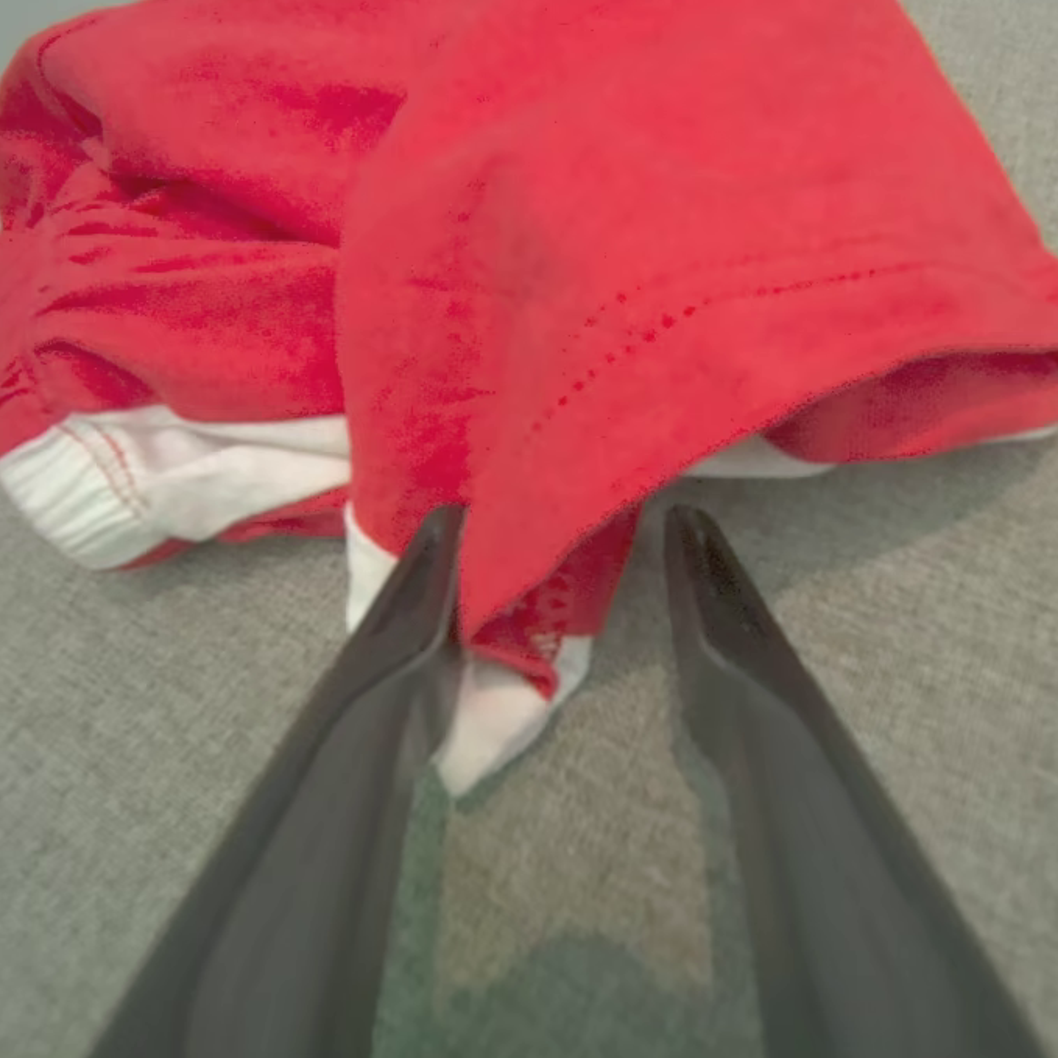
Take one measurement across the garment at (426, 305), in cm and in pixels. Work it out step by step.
Real size ≈ 15.3 cm
Endpoints: (47, 535), (904, 16)
Apparent size = sqrt((904 - 47)^2 + (535 - 16)^2) = 1002 px
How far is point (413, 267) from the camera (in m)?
0.102
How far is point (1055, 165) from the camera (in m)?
0.165
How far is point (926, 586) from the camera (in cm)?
11.0
